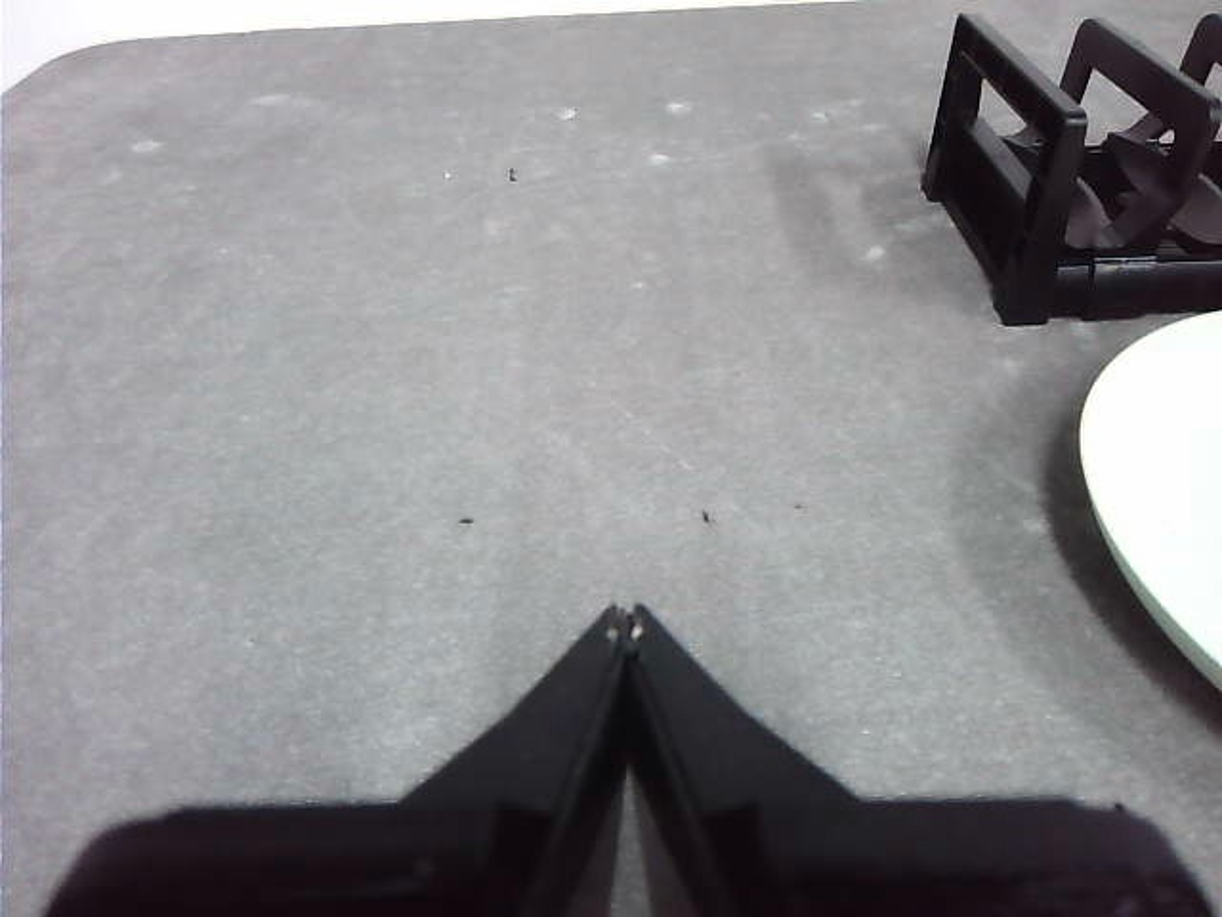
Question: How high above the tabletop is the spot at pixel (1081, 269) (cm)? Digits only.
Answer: 1.9

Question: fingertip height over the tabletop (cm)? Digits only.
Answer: 7.6

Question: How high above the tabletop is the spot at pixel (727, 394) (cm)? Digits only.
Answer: 0.0

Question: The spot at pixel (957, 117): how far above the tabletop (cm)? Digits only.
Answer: 3.6

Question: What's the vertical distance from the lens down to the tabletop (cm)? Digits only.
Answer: 18.5

